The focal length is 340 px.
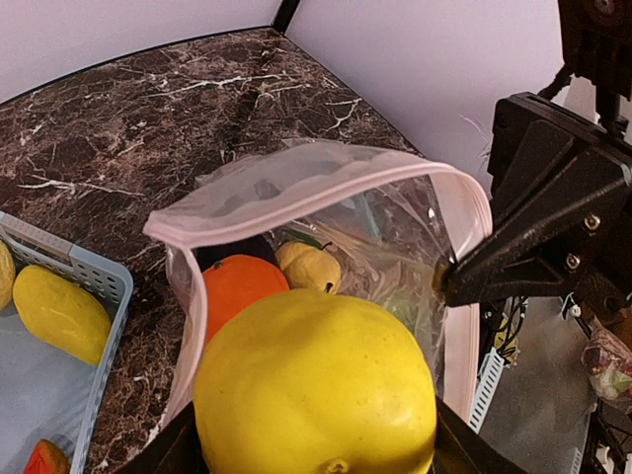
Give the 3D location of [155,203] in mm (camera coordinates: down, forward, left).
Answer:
(-41, 376, 182)

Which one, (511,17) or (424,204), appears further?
(511,17)

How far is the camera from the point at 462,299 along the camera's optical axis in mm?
102

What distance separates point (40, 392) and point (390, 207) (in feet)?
1.110

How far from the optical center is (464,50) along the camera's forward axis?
1.854 feet

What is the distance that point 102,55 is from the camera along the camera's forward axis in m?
0.459

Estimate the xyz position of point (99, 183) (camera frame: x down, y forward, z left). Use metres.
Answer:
(-0.067, 0.356, 0.254)

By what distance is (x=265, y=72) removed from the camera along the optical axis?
0.598m

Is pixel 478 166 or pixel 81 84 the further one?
pixel 478 166

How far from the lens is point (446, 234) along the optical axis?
97mm

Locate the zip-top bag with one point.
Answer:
[326, 174]

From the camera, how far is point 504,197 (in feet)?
0.328

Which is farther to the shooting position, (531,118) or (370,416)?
(531,118)

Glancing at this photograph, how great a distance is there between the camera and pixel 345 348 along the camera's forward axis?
0.075m

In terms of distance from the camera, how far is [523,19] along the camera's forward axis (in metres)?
0.455

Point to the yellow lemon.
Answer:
(316, 395)

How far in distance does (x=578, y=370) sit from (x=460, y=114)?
65.4cm

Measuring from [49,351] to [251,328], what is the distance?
297 mm

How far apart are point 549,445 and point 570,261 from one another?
606 millimetres
